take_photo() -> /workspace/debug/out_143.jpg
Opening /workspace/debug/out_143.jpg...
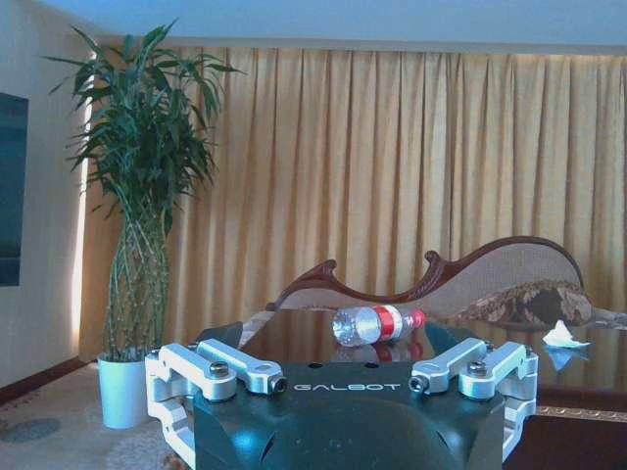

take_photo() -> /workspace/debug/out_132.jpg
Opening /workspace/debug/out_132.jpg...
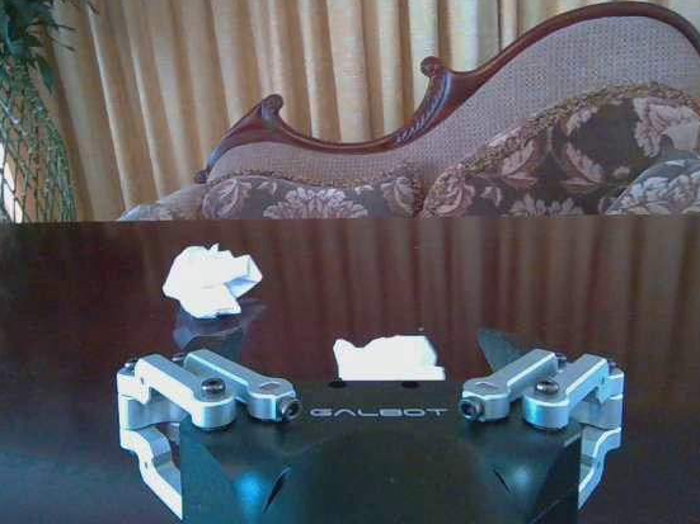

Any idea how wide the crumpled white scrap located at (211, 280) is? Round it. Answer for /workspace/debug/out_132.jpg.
5 cm
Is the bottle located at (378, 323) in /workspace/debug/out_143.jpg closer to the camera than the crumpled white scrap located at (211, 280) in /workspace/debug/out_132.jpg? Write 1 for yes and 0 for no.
0
